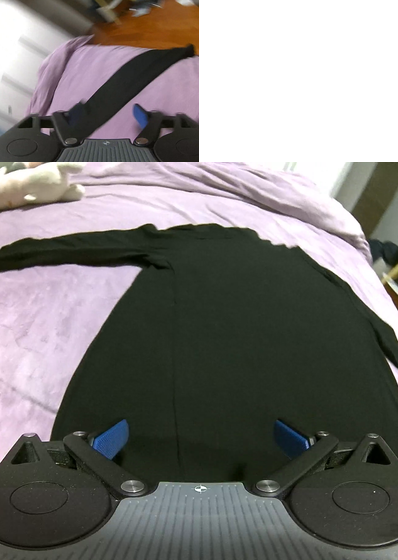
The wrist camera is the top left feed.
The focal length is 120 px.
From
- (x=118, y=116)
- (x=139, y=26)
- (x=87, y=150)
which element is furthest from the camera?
(x=139, y=26)

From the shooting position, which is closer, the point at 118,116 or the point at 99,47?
the point at 118,116

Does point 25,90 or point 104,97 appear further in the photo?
point 25,90

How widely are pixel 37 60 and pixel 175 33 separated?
6.829 feet

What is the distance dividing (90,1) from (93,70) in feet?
6.45

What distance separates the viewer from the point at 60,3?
9.894 feet

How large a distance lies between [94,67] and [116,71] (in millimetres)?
147

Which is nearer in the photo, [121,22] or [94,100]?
[94,100]

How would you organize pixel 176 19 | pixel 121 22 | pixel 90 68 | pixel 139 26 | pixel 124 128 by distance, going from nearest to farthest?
pixel 124 128 < pixel 90 68 < pixel 176 19 < pixel 139 26 < pixel 121 22

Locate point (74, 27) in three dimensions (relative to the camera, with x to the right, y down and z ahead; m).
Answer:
(-0.811, -1.657, 3.485)

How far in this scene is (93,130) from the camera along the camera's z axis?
25.9cm

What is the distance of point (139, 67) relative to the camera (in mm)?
233

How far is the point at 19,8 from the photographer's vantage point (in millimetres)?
1542

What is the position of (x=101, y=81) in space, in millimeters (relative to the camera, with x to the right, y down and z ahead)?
(6, 1, 348)

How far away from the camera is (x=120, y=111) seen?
224 mm

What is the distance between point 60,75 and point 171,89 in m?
0.87

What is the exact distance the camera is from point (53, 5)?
3.04 m

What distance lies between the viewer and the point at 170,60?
0.18m

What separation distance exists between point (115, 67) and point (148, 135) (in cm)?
26.7

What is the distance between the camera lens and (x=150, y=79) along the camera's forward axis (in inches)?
7.56

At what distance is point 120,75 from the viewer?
0.27 m

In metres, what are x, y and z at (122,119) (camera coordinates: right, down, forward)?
(0.042, 0.070, 0.208)

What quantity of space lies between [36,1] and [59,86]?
3499mm
